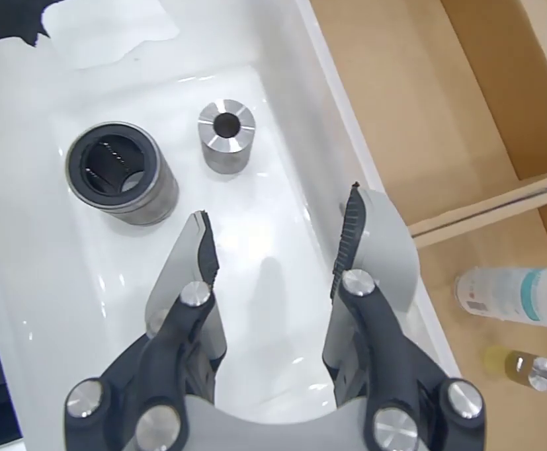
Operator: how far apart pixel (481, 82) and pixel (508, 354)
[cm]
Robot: Roughly 25.2 centimetres.
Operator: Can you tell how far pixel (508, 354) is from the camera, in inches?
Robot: Estimated at 9.4 inches.
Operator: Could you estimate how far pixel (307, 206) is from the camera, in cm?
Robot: It's roughly 25.5 centimetres from the lens.
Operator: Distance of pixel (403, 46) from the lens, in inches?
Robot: Roughly 11.3 inches.
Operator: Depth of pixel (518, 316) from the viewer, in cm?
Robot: Depth: 20.3 centimetres.
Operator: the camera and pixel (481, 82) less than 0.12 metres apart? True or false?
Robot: False
